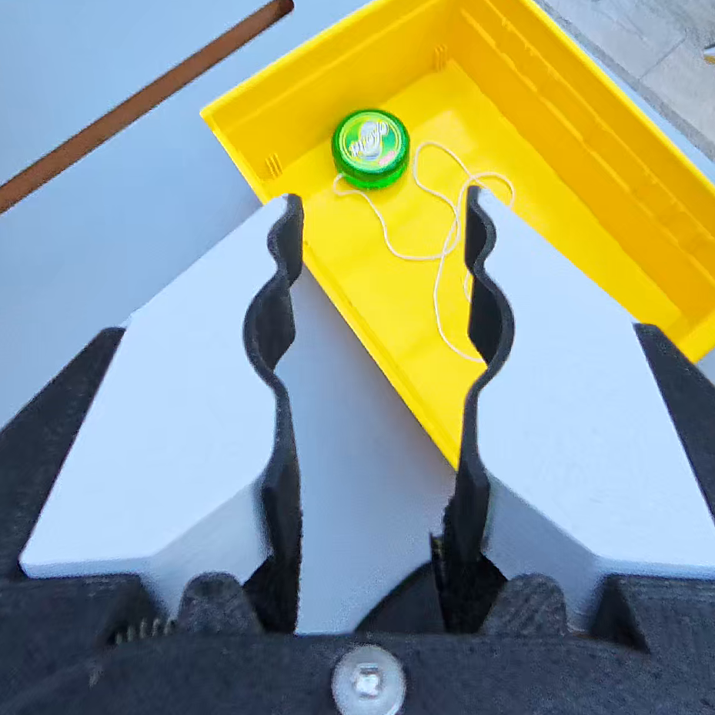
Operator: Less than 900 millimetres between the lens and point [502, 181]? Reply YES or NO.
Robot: YES
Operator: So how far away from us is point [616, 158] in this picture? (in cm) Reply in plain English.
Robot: The distance from the camera to point [616, 158] is 37.8 centimetres.
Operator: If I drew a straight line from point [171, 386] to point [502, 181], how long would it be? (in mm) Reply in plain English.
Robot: The distance separating point [171, 386] and point [502, 181] is roughly 405 millimetres.
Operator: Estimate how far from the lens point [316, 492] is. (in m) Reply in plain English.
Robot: The estimated depth of point [316, 492] from the camera is 0.425 metres.
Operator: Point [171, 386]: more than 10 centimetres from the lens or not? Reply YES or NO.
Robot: NO
